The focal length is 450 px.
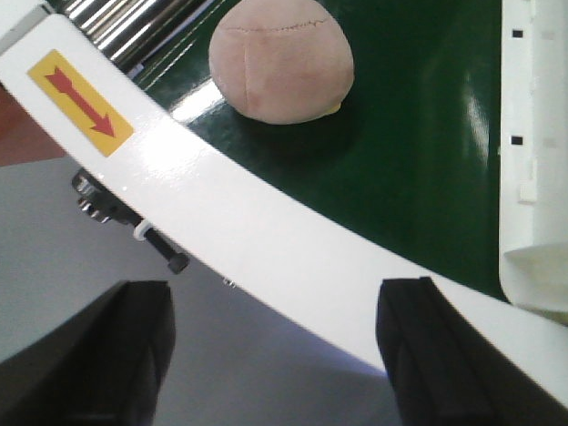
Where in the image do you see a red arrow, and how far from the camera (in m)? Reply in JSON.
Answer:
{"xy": [80, 103], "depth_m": 0.298}

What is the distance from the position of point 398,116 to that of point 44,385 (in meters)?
0.29

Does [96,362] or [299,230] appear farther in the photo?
[299,230]

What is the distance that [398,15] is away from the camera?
0.33 m

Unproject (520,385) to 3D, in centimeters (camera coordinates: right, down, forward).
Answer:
(3.7, 2.7, 7.4)

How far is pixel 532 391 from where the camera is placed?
0.07 metres

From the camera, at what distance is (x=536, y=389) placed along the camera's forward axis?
0.07m

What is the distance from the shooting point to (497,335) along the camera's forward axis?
249 millimetres

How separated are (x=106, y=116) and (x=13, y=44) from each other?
0.10 metres

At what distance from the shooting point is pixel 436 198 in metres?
0.30

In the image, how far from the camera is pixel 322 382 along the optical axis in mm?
1075

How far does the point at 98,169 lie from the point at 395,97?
0.21 m

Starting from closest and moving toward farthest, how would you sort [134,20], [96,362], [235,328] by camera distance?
[96,362], [134,20], [235,328]

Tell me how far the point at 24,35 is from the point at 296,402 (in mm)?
962

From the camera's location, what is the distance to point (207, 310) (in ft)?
3.66

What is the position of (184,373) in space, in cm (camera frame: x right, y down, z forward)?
(-23.6, 37.9, 108.1)

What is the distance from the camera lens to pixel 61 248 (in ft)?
3.76

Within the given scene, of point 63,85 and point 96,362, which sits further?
point 63,85
